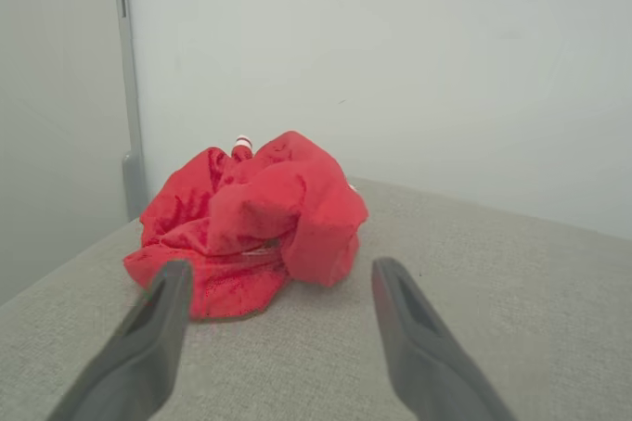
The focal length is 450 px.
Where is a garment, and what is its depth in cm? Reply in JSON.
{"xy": [249, 222], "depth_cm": 27.6}
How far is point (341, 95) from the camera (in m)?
0.687
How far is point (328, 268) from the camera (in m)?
0.280
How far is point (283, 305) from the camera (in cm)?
31.2
